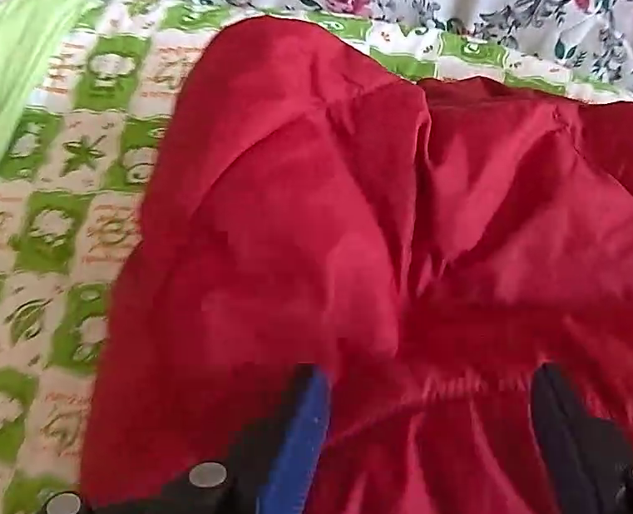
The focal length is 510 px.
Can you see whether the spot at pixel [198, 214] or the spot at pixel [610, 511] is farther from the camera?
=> spot at pixel [198, 214]
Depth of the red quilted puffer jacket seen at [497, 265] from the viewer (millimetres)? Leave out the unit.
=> 145
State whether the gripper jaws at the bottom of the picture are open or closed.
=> Open
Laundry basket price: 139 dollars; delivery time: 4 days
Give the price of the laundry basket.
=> 139 dollars
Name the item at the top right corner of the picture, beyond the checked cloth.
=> White floral fabric
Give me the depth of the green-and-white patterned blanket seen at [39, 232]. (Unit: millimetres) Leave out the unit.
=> 239
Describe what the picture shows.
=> A red garment lies on a green-and-white checked cloth, with floral fabric behind it and dark gripper jaws at the bottom.
